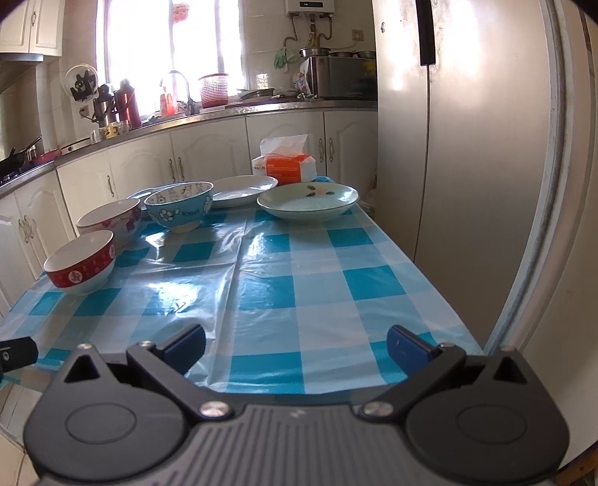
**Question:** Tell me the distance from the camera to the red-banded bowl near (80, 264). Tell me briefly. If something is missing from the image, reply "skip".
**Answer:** The depth is 9.4 inches.

